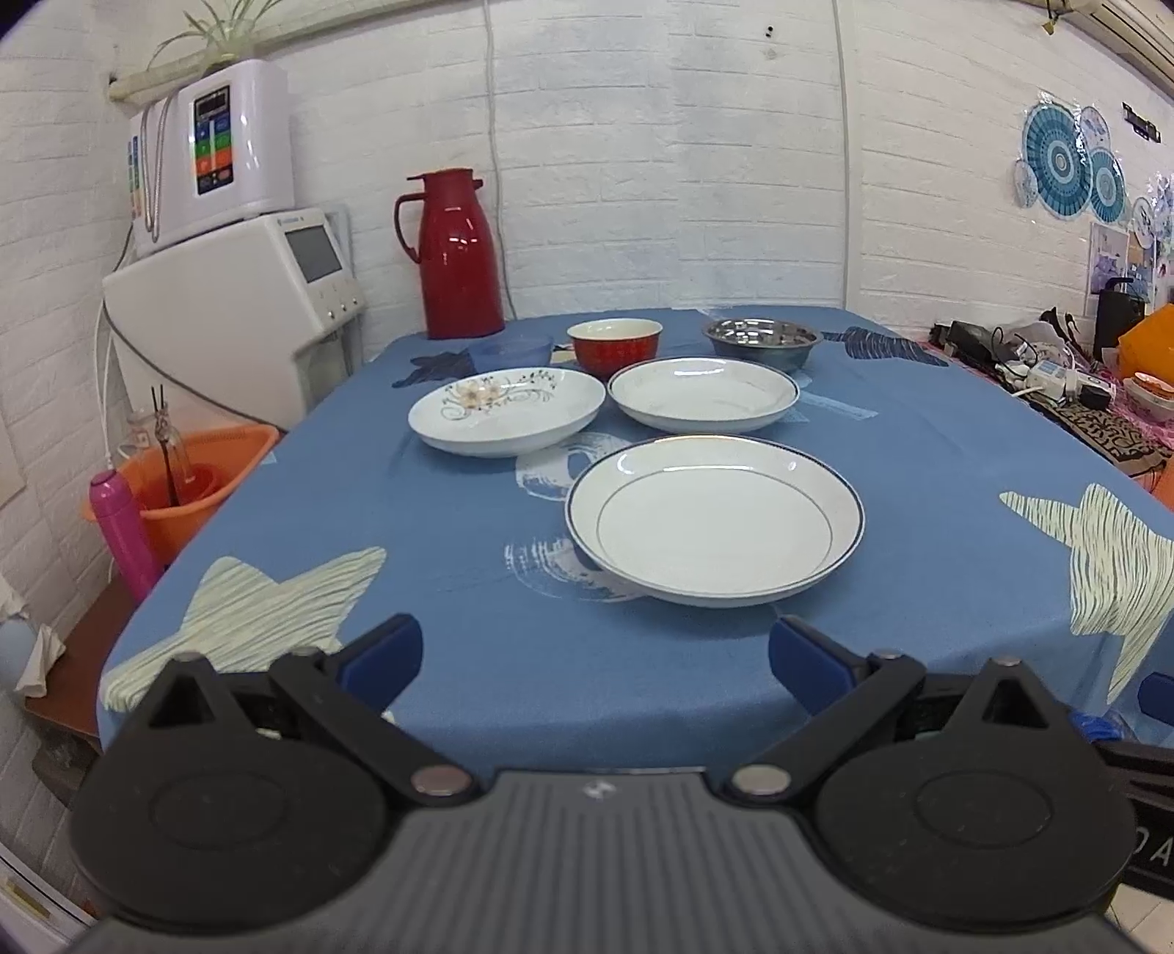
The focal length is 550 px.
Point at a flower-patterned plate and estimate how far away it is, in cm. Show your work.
Location: (507, 418)
Edges: (410, 426), (605, 401)
Apparent size = sqrt((605 - 410)^2 + (426 - 401)^2) = 197 px
Real size: about 17.7 cm
Depth = focal length * real size / apparent size = 550 * 17.7 / 197 = 49.4 cm
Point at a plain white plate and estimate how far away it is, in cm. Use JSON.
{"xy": [704, 392], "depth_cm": 54.1}
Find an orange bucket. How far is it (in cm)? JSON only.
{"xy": [197, 483], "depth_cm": 70.4}
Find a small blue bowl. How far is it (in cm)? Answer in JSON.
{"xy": [509, 351], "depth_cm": 77.4}
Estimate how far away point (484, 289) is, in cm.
87.1
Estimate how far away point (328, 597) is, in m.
0.30
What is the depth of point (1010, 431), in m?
0.46
